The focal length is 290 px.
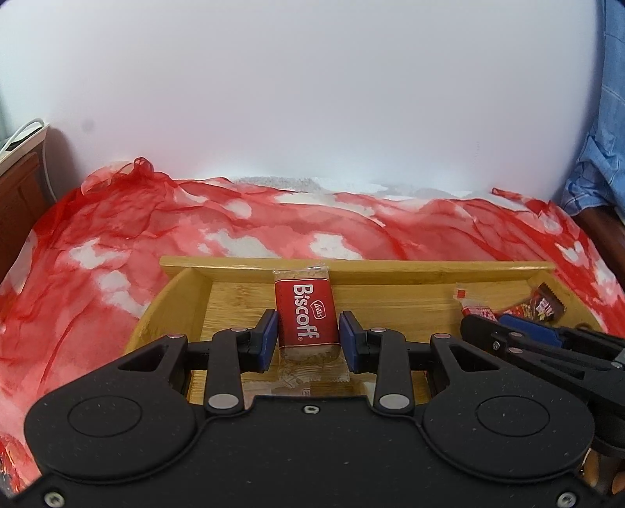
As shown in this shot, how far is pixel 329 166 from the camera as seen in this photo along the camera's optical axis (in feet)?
1.35

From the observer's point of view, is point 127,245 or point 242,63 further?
point 242,63

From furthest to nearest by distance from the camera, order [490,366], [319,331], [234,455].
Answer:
[319,331]
[490,366]
[234,455]

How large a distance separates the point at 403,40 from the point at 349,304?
1.082 ft

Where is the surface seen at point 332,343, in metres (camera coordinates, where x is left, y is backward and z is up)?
(-0.011, -0.145, -0.050)

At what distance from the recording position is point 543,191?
449 millimetres

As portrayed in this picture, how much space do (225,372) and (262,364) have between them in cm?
2.9

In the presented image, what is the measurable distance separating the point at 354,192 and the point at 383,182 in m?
0.09

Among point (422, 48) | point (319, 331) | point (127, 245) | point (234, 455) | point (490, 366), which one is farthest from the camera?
point (422, 48)

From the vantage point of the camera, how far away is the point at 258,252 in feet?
0.85

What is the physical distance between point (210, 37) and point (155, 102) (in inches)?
4.64

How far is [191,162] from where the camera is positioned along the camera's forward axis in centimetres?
39.4

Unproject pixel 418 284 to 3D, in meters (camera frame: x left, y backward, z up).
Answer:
(-0.088, -0.226, -0.031)

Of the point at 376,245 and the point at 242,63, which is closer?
the point at 376,245

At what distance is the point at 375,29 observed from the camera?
0.928 ft

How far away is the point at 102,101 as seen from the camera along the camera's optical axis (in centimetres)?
30.4

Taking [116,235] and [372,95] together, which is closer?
[116,235]

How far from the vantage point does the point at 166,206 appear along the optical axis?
0.32 m

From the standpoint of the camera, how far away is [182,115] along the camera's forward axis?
0.34 m

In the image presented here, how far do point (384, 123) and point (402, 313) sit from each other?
0.28 meters

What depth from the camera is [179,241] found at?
26.4cm

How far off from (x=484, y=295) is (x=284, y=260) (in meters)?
0.17

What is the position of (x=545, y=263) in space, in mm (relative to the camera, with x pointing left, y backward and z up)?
(-244, -230, -18)
